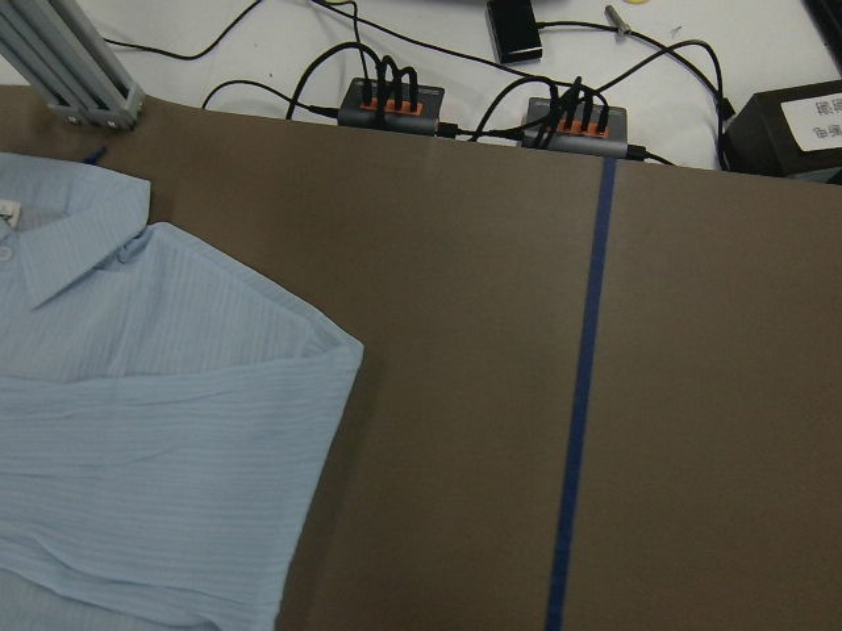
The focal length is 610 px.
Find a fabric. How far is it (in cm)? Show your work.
Position in the image: (174, 388)
Edges: (81, 601), (187, 234)
Size in the image = √((187 − 81)² + (601 − 234)²) = 382 px
Real size ≈ 25.8 cm
Distance from the camera = focal length × real size ÷ size in the image = 610 × 25.8 ÷ 382 = 41.2 cm
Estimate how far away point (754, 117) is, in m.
0.520
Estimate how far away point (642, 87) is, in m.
0.600
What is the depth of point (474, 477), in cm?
40.0
